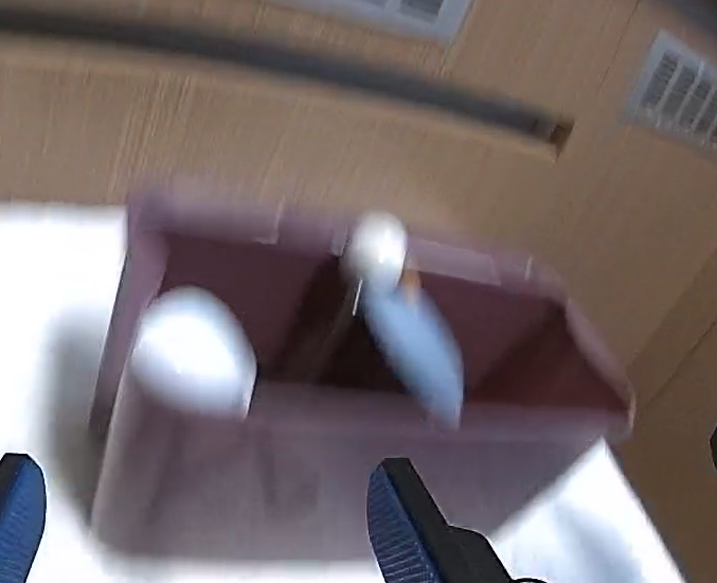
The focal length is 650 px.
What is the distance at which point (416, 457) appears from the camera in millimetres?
188

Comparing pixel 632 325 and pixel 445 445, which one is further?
pixel 632 325

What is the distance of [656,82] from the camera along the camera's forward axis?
0.492 meters

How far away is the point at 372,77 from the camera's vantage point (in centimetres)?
38.4

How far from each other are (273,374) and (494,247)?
1.077 ft

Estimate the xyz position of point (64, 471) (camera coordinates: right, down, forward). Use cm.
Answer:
(-11.0, 7.0, 22.3)

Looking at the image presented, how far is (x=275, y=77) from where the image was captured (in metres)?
0.356

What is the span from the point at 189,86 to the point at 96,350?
15.0 centimetres

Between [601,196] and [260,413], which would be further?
[601,196]

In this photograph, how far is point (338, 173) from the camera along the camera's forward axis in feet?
1.361

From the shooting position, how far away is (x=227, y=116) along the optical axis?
35.1 cm

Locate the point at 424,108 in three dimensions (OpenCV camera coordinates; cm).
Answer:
(4.7, -11.9, 41.9)

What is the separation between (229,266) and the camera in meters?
0.216

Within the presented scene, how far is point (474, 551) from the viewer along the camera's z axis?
0.288 ft

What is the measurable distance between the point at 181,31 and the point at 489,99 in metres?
0.220

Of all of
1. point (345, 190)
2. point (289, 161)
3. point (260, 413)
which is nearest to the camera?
point (260, 413)

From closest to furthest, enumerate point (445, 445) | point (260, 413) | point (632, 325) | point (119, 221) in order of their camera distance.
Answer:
point (260, 413), point (445, 445), point (119, 221), point (632, 325)

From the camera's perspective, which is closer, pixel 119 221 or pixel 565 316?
pixel 565 316

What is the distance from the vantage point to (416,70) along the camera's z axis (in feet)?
1.265

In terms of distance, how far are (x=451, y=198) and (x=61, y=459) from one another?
1.107ft

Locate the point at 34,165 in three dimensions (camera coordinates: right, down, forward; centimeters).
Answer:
(-17.2, -6.9, 31.5)

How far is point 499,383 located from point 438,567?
21.7 centimetres

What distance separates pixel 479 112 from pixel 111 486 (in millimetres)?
357
